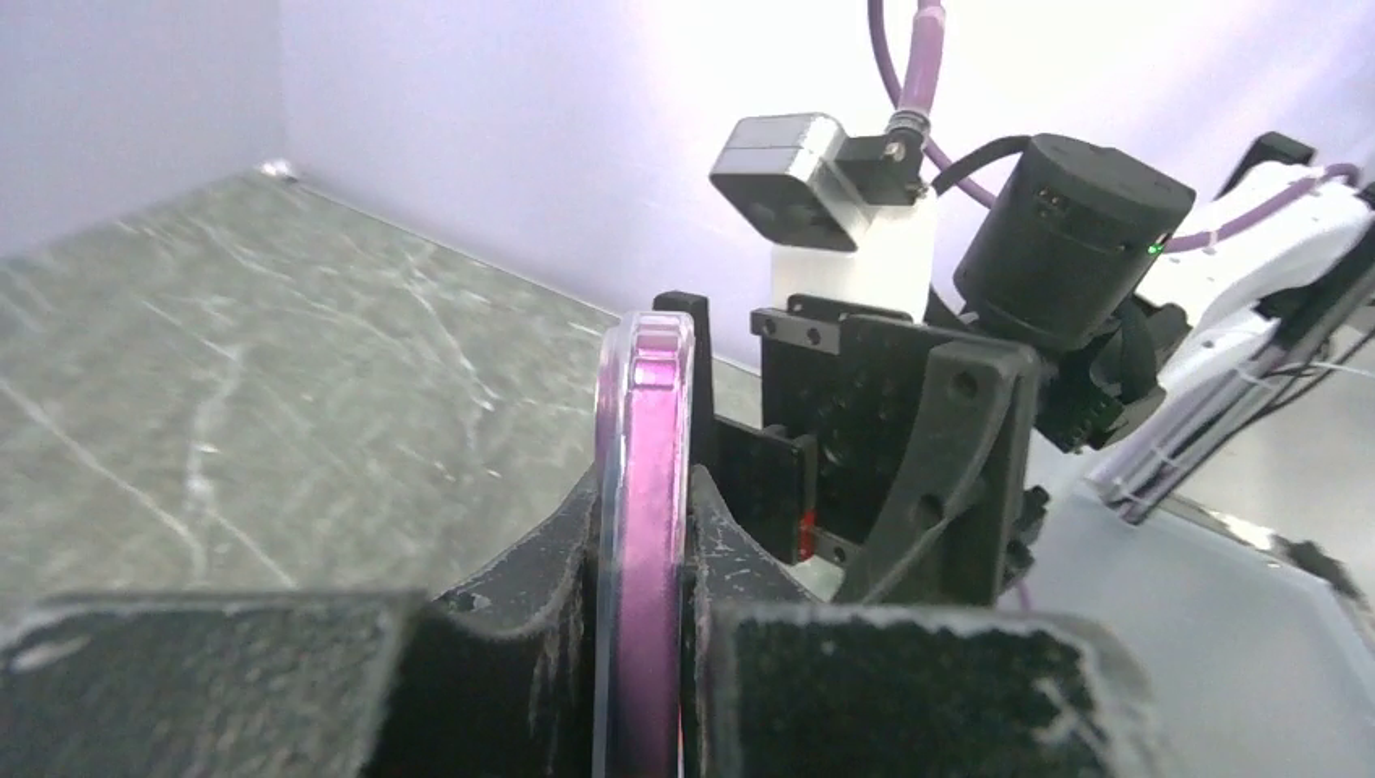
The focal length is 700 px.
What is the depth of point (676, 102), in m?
0.655
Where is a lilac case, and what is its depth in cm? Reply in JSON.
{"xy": [646, 347], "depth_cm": 9.7}
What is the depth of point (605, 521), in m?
0.091
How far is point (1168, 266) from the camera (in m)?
0.333
